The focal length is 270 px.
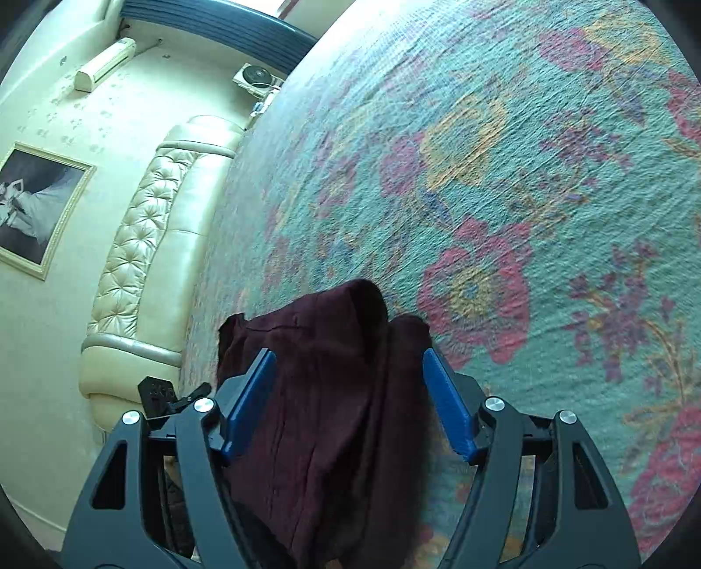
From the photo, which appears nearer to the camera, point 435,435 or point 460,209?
point 435,435

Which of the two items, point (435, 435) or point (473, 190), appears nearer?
point (435, 435)

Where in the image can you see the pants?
[324,394]

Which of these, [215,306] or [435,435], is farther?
[215,306]

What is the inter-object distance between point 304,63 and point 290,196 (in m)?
1.098

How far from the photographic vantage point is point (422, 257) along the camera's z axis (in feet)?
0.558

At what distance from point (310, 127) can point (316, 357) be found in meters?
0.473

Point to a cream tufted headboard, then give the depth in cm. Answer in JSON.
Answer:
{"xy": [145, 245], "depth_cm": 111.2}

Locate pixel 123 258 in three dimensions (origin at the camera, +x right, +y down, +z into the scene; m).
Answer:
(-1.155, -0.125, 1.038)

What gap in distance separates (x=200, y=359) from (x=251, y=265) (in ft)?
1.499

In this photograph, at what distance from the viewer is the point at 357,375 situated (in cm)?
16.4

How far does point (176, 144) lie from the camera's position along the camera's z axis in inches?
53.17

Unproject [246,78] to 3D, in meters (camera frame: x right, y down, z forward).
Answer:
(-0.997, -1.980, 1.949)

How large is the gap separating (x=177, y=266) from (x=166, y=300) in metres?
0.182

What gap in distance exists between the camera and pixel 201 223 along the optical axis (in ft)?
4.185

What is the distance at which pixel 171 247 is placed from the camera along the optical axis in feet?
3.816

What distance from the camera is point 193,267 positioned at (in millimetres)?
1179

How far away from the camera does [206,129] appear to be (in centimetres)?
147.1

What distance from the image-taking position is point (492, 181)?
0.142m

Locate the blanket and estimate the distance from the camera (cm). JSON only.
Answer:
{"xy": [526, 175], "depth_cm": 12.3}
